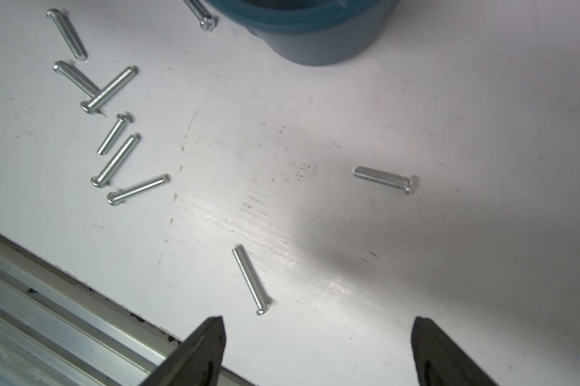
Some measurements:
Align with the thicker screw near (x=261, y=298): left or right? Left
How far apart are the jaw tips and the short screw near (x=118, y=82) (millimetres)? 190 mm
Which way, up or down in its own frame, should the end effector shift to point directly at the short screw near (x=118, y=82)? Up
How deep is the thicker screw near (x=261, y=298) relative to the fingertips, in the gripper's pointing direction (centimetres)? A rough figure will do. 5 cm
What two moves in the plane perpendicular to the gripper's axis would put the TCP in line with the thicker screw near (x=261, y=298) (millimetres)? Left 34 mm and down 43 mm
